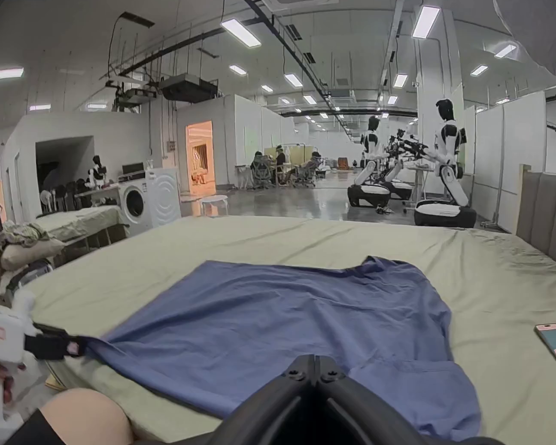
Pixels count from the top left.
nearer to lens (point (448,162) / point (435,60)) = point (448,162)
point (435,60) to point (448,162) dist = 4.822 m
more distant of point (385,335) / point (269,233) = point (269,233)
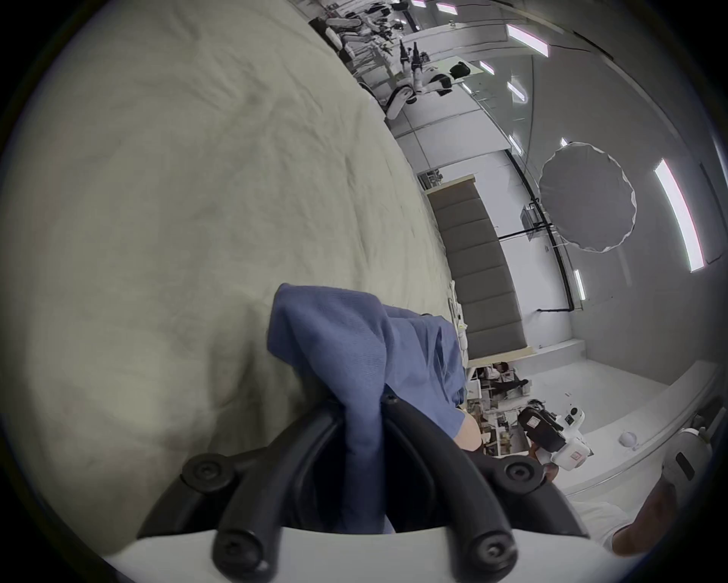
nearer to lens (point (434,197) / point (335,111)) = point (335,111)
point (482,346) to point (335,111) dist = 1.206 m
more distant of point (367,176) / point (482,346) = point (482,346)
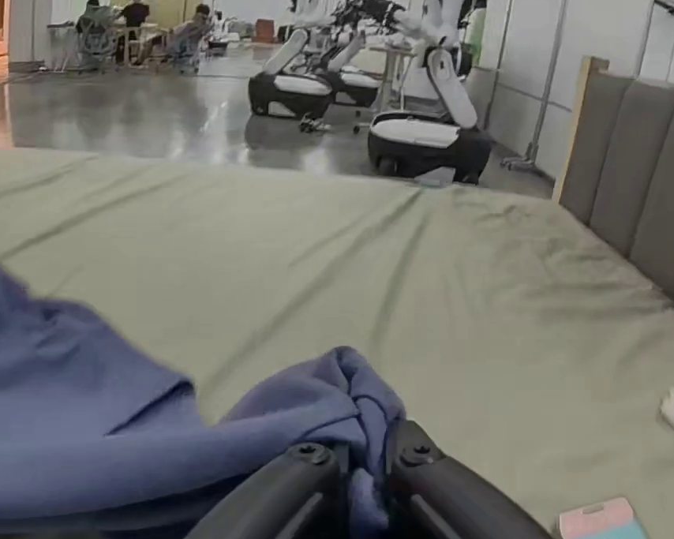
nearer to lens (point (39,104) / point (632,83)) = point (632,83)
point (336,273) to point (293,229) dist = 0.149 m
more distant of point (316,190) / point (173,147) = point (173,147)
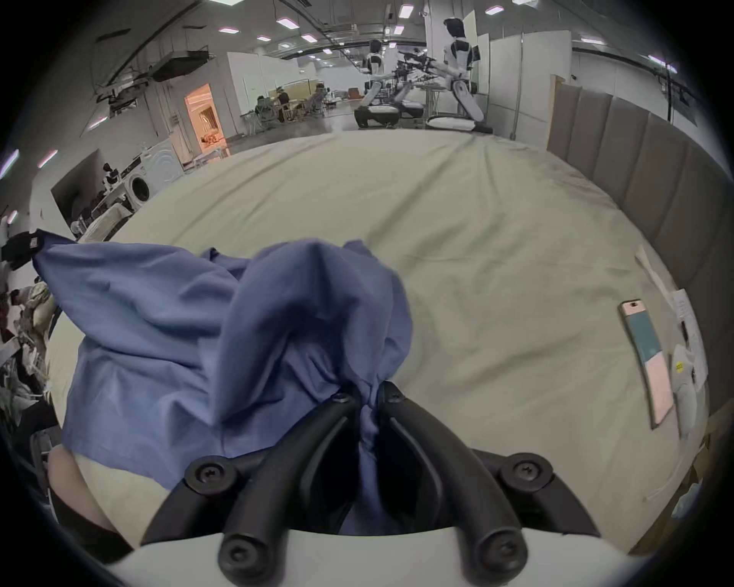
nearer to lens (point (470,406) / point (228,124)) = point (470,406)
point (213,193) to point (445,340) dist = 0.570 m
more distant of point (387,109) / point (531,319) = point (387,109)
